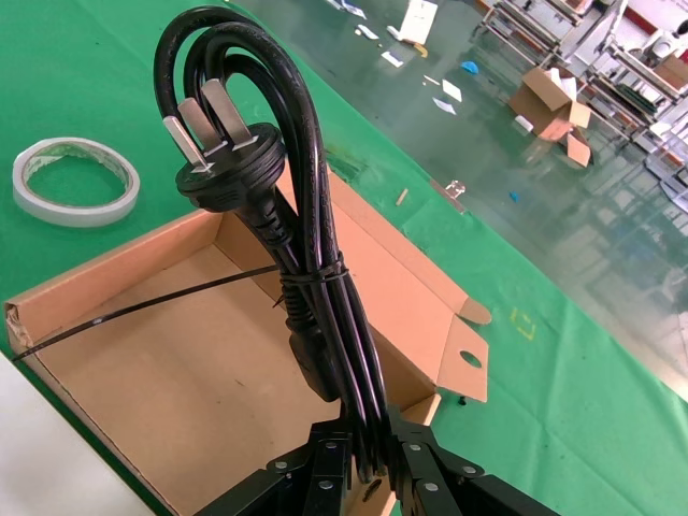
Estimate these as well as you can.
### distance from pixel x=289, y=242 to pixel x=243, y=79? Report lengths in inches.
22.2

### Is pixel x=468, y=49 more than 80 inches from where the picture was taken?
Yes

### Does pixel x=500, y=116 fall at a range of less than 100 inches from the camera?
No

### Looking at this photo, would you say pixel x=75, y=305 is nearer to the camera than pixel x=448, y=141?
Yes

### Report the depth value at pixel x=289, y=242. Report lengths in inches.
4.9

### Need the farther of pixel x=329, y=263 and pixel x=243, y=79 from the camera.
pixel x=243, y=79

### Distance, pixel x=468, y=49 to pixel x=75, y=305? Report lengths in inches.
215.9

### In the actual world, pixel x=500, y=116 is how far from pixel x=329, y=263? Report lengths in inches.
173.3

